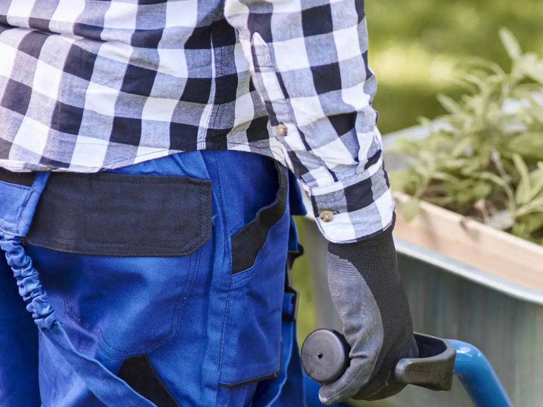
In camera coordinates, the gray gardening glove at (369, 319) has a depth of 2.09 meters.
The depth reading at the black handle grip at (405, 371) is 2.12 meters.
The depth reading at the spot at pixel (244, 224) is 2.13 meters.
